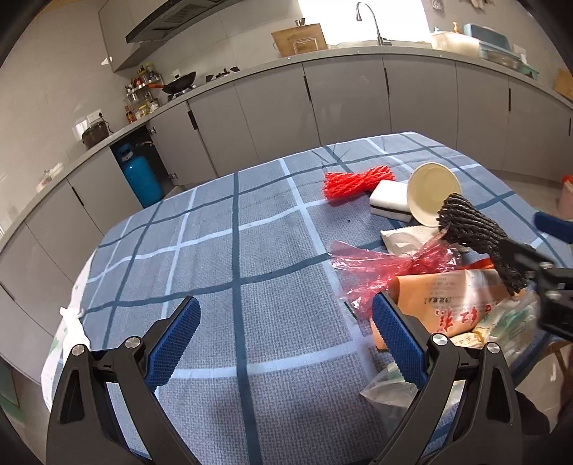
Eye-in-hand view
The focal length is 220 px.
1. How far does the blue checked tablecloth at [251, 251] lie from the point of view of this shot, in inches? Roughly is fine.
Somewhere near 11 inches.
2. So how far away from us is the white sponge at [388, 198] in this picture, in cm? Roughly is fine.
About 26 centimeters.
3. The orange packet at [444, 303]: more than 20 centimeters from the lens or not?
Nope
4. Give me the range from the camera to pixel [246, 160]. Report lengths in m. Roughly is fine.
The camera is 1.46 meters from pixel [246, 160].
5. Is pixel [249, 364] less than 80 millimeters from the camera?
Nope
